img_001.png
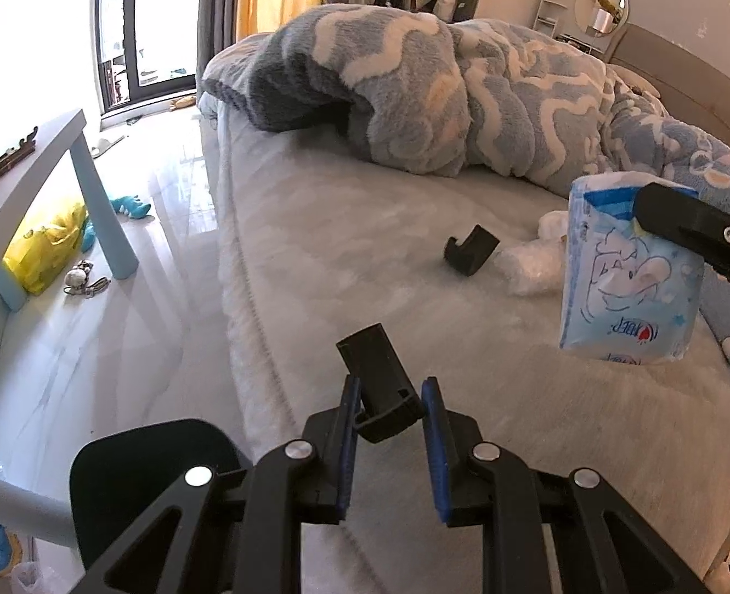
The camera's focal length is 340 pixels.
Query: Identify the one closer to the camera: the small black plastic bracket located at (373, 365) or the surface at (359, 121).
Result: small black plastic bracket located at (373, 365)
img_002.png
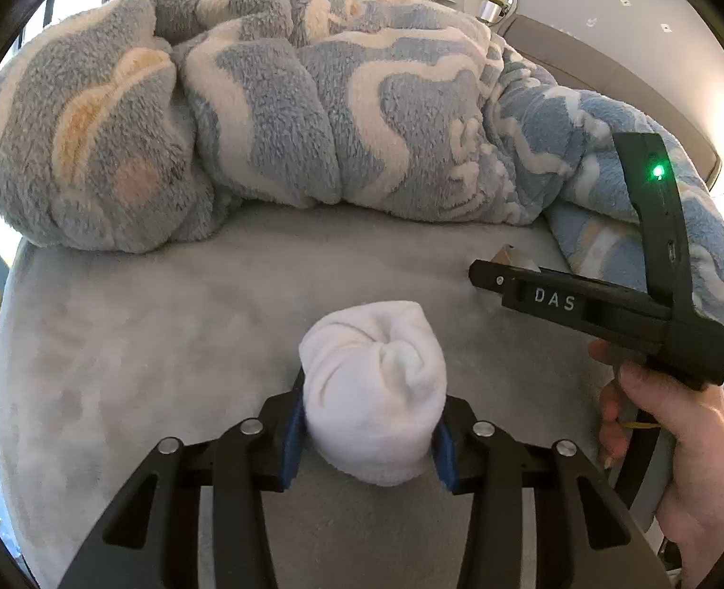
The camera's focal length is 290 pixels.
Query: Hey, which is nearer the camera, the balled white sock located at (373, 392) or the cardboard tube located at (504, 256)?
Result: balled white sock
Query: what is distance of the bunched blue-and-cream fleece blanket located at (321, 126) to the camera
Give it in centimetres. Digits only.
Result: 12.6
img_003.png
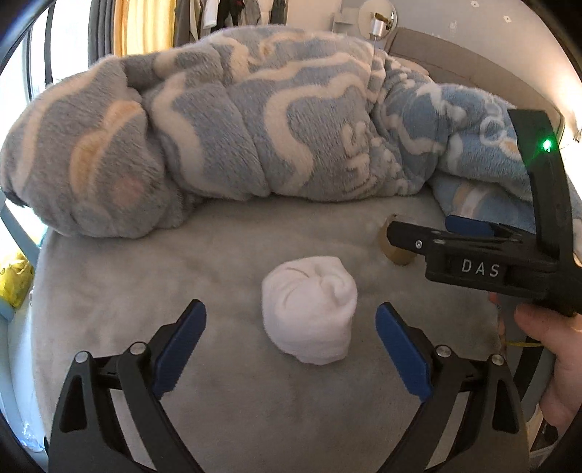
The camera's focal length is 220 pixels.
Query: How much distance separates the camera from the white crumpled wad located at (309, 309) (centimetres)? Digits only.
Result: 10.8
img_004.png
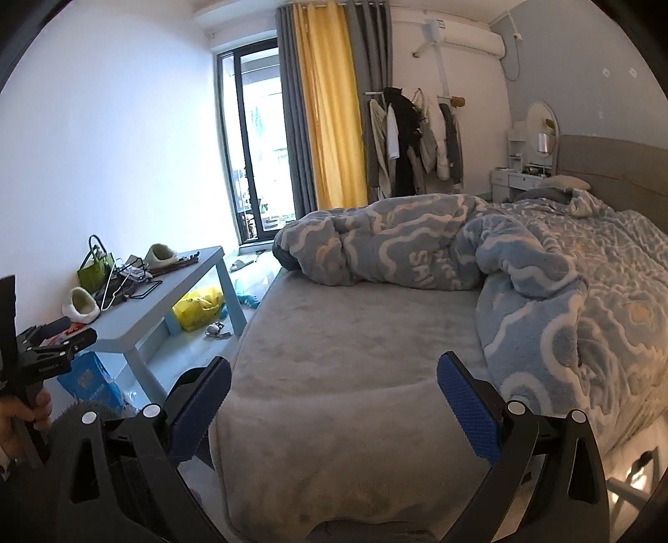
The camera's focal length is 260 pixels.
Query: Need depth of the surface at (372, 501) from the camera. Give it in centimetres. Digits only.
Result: 17.8
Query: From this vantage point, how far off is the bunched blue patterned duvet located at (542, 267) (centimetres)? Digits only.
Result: 27.9
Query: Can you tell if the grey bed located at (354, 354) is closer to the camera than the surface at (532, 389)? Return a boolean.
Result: False
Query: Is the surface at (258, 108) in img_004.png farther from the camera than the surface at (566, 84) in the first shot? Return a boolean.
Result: True
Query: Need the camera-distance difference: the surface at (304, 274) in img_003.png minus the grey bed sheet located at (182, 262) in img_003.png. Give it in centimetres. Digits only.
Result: -3.0
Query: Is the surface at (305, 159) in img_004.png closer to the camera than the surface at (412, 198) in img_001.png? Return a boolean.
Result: False
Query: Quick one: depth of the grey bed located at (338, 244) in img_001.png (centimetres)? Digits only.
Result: 21.7
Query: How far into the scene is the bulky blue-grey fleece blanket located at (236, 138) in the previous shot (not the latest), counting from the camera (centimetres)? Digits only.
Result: 14.6
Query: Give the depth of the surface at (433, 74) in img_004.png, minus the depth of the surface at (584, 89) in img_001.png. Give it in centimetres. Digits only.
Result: 143.8
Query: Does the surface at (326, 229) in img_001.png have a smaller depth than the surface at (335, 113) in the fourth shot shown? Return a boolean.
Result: True
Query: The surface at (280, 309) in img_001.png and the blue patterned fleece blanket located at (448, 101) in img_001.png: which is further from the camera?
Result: blue patterned fleece blanket located at (448, 101) in img_001.png
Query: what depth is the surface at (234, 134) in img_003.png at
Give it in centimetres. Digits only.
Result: 14.5
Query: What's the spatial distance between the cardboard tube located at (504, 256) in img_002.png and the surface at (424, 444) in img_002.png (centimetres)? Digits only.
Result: 15.0
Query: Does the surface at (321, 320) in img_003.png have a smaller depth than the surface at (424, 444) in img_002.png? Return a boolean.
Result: False
